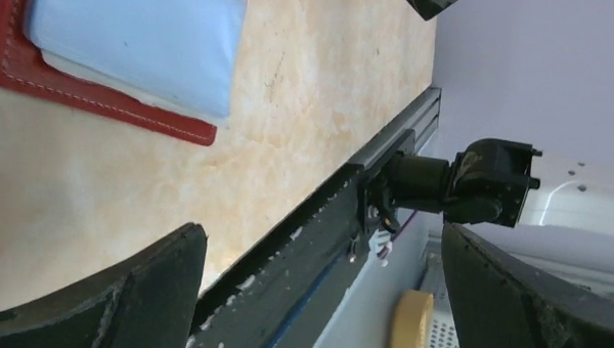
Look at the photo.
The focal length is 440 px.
Camera-to-spot at pixel (183, 255) range?
Answer:
127 millimetres.
I want the one farther from the camera, the spot at pixel (545, 171) or the spot at pixel (383, 249).
Answer:
The spot at pixel (383, 249).
Under 310 millimetres from the camera, the spot at pixel (41, 173)? Return a boolean.
Answer:
True
